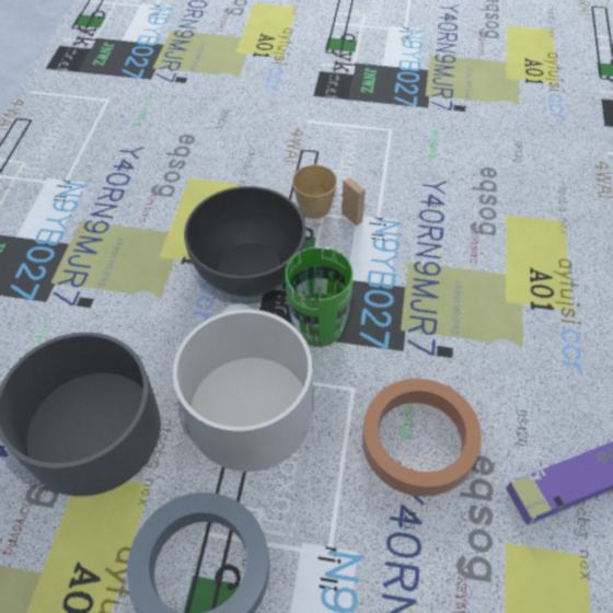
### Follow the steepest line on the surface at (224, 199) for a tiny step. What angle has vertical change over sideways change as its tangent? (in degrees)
86

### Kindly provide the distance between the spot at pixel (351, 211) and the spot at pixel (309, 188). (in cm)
6.1

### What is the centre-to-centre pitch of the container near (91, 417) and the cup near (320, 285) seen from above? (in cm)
23.3

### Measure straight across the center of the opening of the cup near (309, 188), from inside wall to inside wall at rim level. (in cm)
4.7

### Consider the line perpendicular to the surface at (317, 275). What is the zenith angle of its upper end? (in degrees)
87

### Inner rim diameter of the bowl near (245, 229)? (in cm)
11.4

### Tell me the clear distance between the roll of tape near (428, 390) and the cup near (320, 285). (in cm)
7.3

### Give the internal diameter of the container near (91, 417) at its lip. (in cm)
11.7

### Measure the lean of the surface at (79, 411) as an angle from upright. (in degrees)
90

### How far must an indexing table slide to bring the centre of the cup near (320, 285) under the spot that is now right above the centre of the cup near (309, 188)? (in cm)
16.2

